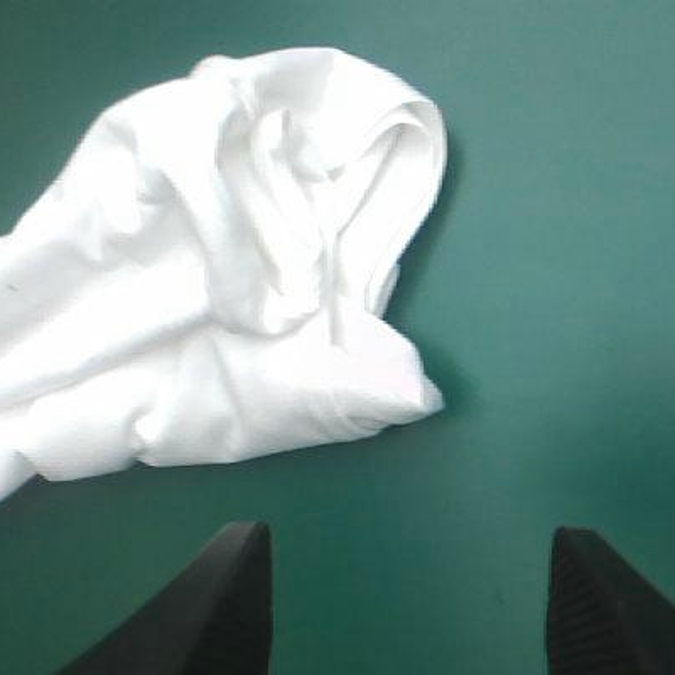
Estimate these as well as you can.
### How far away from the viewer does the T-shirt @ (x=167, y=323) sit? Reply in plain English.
The T-shirt @ (x=167, y=323) sits 0.309 m from the camera.

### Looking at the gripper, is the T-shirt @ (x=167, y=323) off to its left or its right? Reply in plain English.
Horizontally, the T-shirt @ (x=167, y=323) is offset from the gripper to the left.

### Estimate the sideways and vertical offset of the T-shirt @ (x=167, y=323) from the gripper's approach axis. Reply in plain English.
The sideways and vertical offset from the gripper's axis to the T-shirt @ (x=167, y=323) is 0.088 m to the left and 0.021 m down.

